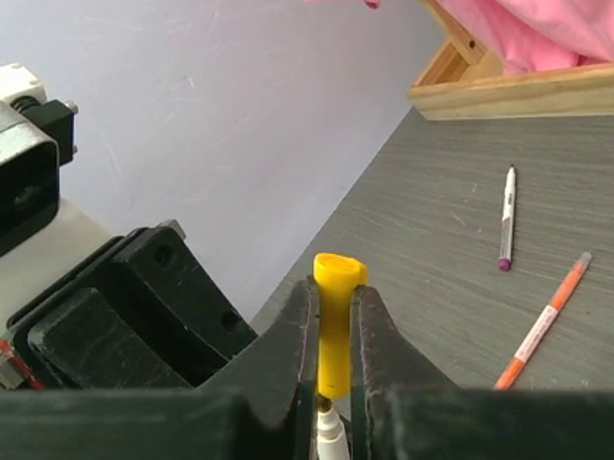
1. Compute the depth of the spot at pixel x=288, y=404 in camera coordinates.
approx. 2.9 inches
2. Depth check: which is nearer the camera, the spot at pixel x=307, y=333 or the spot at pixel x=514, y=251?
the spot at pixel x=307, y=333
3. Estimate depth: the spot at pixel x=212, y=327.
approx. 7.7 inches
